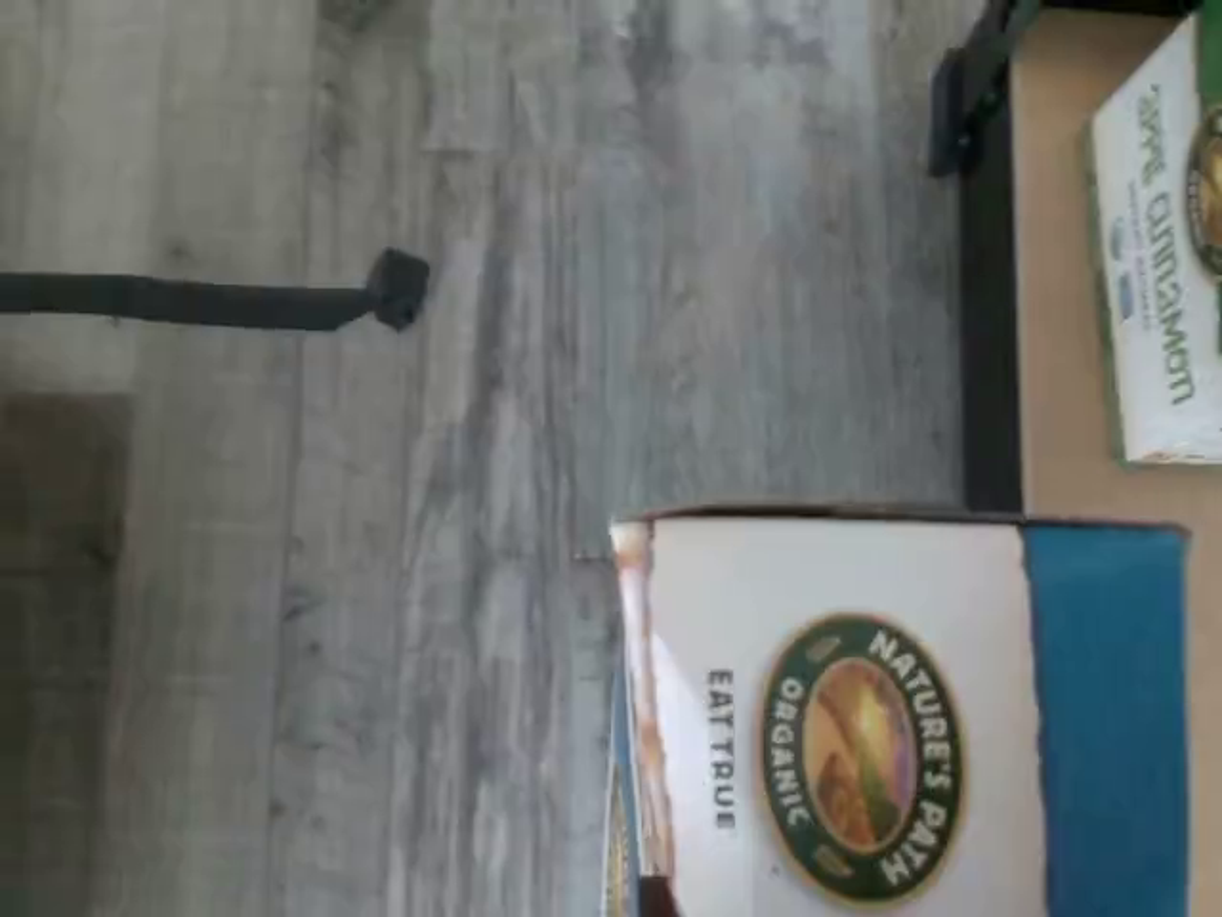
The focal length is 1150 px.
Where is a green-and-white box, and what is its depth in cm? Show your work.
Position in the image: (1156, 134)
Endpoints: (1155, 54), (1155, 461)
Apparent size = 461 - 54 = 407 px
Actual size ≈ 12.9 cm
Depth = focal length * actual size / apparent size = 1150 * 12.9 / 407 = 36.4 cm
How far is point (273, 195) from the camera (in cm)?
49.9
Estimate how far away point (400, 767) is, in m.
0.453
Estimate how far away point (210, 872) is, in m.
0.446
